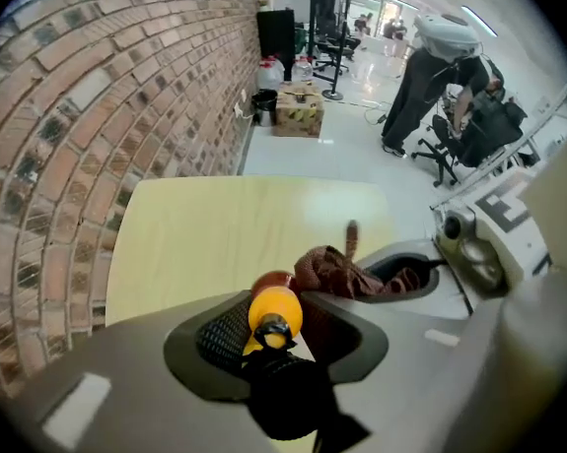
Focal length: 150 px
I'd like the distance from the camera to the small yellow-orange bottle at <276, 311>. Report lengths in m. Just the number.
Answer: 0.093
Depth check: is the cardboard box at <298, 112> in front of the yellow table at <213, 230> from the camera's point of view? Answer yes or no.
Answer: no
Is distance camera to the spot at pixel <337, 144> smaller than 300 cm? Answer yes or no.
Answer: yes
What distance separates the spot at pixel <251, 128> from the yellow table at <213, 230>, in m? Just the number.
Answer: 1.399
